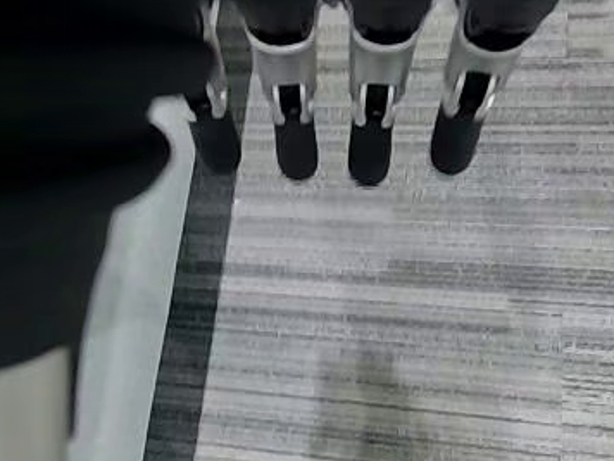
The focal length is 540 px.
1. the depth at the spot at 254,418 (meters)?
Estimated at 0.600 meters.
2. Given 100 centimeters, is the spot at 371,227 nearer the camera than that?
yes
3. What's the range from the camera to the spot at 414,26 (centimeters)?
Roughly 13.8 centimeters.
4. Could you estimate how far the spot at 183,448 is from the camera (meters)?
Estimated at 0.609 meters.
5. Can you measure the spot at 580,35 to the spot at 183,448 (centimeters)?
It's about 66.4 centimeters.
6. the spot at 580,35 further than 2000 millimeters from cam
no
